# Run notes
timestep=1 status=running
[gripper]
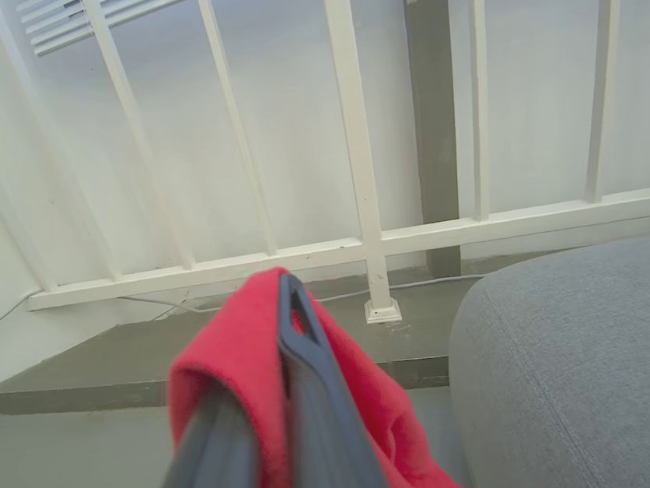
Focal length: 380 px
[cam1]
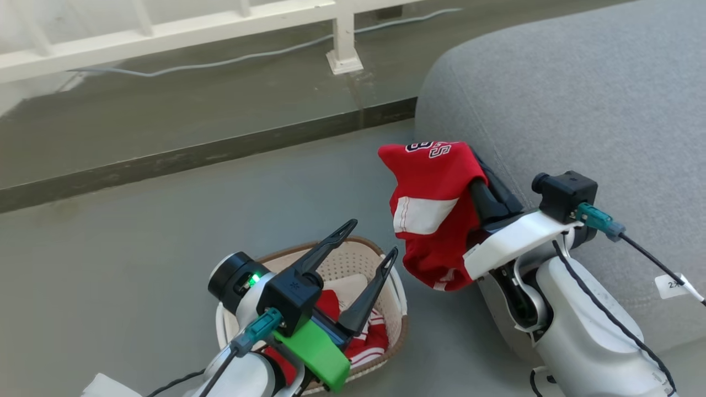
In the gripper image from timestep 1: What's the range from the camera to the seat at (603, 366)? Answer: Approx. 0.314 metres.
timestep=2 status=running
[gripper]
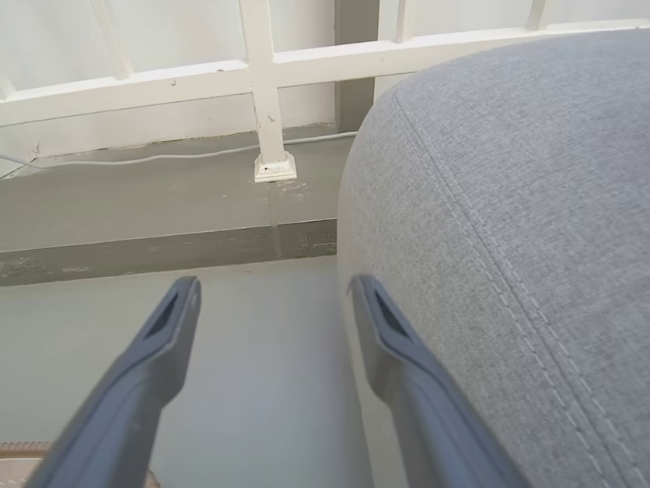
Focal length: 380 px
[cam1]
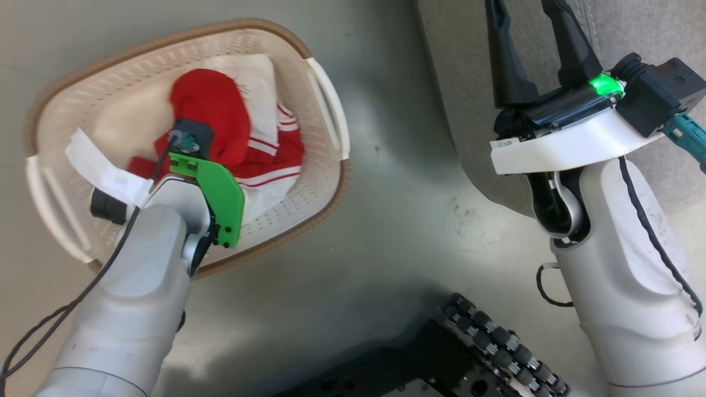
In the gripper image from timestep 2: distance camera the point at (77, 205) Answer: Approx. 0.607 metres.
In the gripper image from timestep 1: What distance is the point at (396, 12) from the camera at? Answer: Approx. 0.816 metres.
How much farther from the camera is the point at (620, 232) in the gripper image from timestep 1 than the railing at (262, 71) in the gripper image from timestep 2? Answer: 0.374 metres.
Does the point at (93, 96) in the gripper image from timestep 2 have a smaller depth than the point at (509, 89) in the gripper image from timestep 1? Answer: Yes.
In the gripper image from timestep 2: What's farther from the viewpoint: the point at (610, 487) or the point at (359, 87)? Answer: The point at (359, 87).
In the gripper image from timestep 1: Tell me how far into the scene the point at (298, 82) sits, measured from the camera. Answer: Approx. 0.868 metres.
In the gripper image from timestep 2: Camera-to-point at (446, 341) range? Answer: Approx. 0.166 metres.
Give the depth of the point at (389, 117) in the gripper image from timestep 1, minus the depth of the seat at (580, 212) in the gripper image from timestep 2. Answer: 0.744 metres.
